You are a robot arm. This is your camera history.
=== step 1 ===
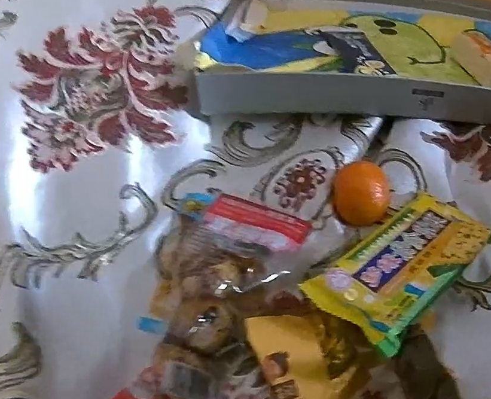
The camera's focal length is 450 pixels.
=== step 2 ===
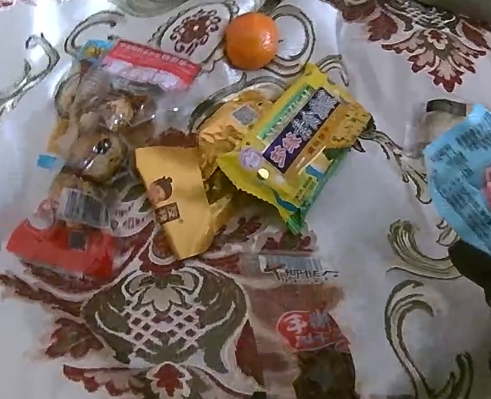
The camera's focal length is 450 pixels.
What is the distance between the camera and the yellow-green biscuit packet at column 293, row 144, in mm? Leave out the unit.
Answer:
244
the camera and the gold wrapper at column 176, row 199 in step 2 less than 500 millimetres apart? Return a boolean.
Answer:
True
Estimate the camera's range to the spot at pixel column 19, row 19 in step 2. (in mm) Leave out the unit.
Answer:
262
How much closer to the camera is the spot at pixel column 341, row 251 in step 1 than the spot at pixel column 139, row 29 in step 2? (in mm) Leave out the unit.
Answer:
57
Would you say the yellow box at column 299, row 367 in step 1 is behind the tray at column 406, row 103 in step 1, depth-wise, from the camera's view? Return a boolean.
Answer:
False
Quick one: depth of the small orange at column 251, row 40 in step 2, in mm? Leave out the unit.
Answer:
256
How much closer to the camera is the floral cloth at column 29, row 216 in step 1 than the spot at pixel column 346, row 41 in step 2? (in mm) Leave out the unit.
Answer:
49
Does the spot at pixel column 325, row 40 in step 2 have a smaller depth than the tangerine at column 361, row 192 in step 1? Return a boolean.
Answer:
False
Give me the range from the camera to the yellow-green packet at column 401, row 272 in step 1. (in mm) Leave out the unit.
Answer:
207
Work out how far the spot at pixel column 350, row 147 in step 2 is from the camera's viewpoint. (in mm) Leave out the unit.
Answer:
267
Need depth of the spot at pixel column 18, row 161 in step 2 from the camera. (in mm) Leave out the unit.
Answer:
230
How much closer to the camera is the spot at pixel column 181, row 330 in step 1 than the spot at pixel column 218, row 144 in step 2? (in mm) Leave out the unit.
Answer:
49
